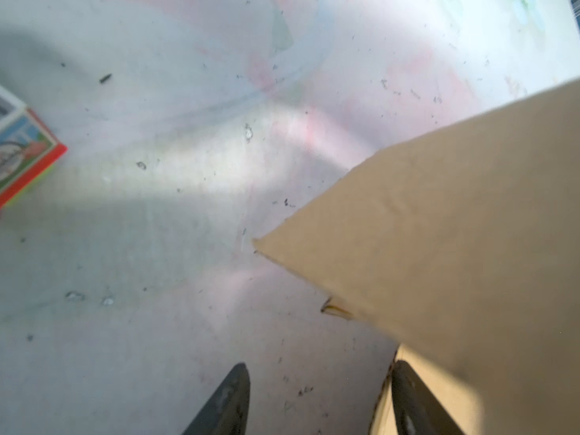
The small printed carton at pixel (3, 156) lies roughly 10.5 cm from the fingertips.
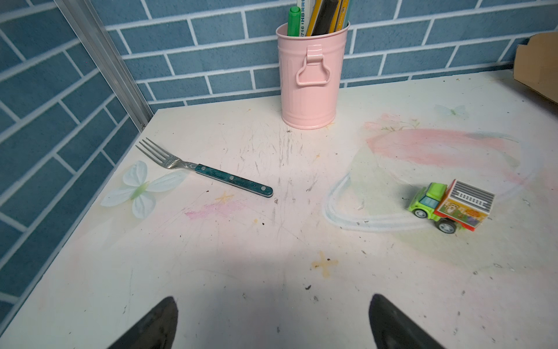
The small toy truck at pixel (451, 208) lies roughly 18.3 cm from the fingertips.
